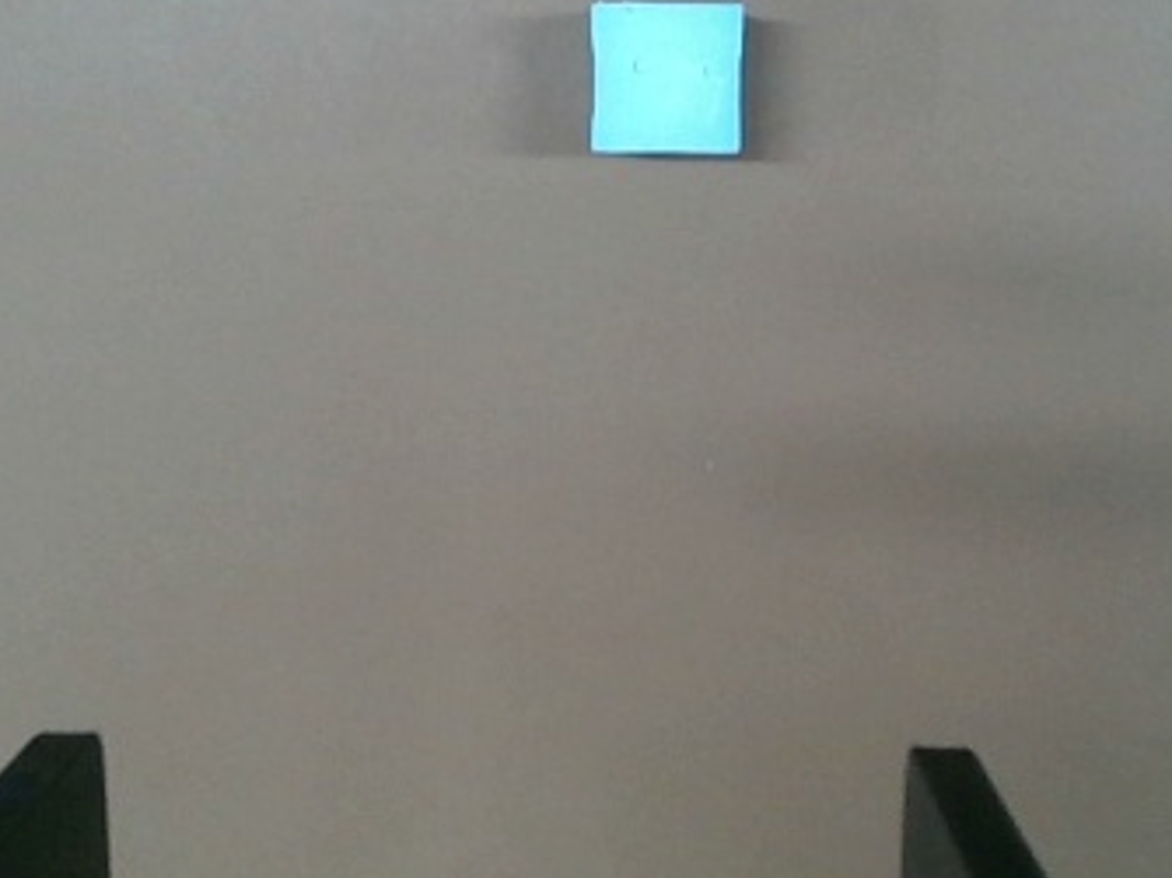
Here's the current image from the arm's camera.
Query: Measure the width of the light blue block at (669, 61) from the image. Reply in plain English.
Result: Somewhere near 0.058 meters.
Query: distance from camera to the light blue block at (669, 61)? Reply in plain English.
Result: 0.547 meters from the camera.
